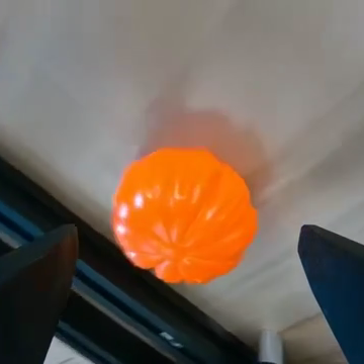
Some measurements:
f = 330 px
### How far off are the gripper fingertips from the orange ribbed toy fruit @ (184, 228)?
Roughly 1.2 cm.

